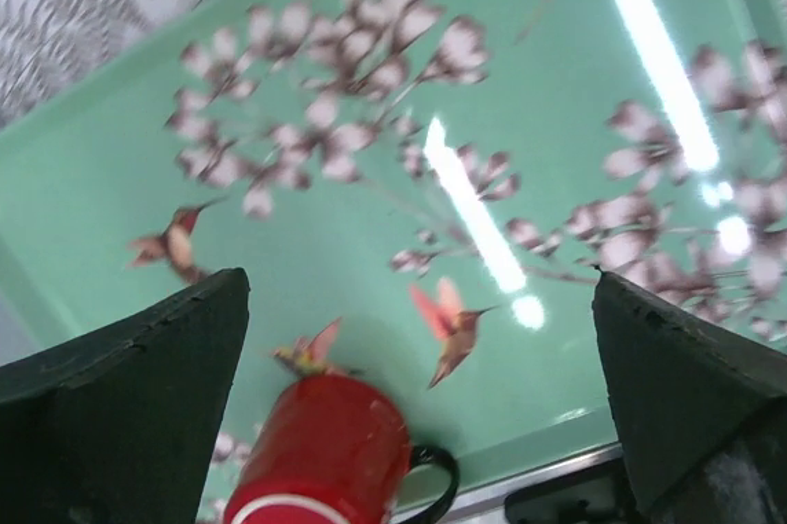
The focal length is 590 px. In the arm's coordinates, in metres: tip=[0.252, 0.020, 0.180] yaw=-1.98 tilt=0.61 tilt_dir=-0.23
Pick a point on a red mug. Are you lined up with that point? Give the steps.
Red mug: at (335, 455)
Where the gripper would land if lowered vertically: (460, 158)
Offset right in the image ≈ -0.057 m
Offset up in the image ≈ -0.143 m
Image right, in the arm's axes = (cos(yaw), sin(yaw)) = (cos(-1.98), sin(-1.98)) = (-0.398, -0.917)
Image up, in the arm's axes = (-sin(yaw), cos(yaw)) = (0.917, -0.398)
Move = offset right × image right + offset up × image up = -0.057 × (-0.398, -0.917) + (-0.143) × (0.917, -0.398) = (-0.108, 0.109) m
Goal = tip + move = (0.252, 0.020) + (-0.108, 0.109) = (0.144, 0.129) m
Length of the move = √((-0.108)² + 0.109²) = 0.153 m
Lined up (within 0.02 m)? 0.153 ≥ 0.02, so no
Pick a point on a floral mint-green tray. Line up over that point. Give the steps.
Floral mint-green tray: at (436, 138)
Where the gripper would land if lowered vertically: (460, 158)
Offset right in the image ≈ -0.012 m
Offset up in the image ≈ 0.010 m
Image right, in the arm's axes = (cos(yaw), sin(yaw)) = (cos(-1.98), sin(-1.98)) = (-0.398, -0.917)
Image up, in the arm's axes = (-sin(yaw), cos(yaw)) = (0.917, -0.398)
Move = offset right × image right + offset up × image up = -0.012 × (-0.398, -0.917) + 0.010 × (0.917, -0.398) = (0.014, 0.007) m
Goal = tip + move = (0.252, 0.020) + (0.014, 0.007) = (0.266, 0.027) m
Length of the move = √(0.014² + 0.007²) = 0.016 m
Lined up already (within 0.02 m)? 0.016 < 0.02, so yes
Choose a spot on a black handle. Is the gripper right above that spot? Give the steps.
Black handle: at (424, 454)
Where the gripper would land if lowered vertically: (460, 158)
Offset right in the image ≈ -0.018 m
Offset up in the image ≈ -0.182 m
Image right, in the arm's axes = (cos(yaw), sin(yaw)) = (cos(-1.98), sin(-1.98)) = (-0.398, -0.917)
Image up, in the arm's axes = (-sin(yaw), cos(yaw)) = (0.917, -0.398)
Move = offset right × image right + offset up × image up = -0.018 × (-0.398, -0.917) + (-0.182) × (0.917, -0.398) = (-0.160, 0.089) m
Goal = tip + move = (0.252, 0.020) + (-0.160, 0.089) = (0.092, 0.109) m
Length of the move = √((-0.160)² + 0.089²) = 0.183 m
Lined up (within 0.02 m)? 0.183 ≥ 0.02, so no
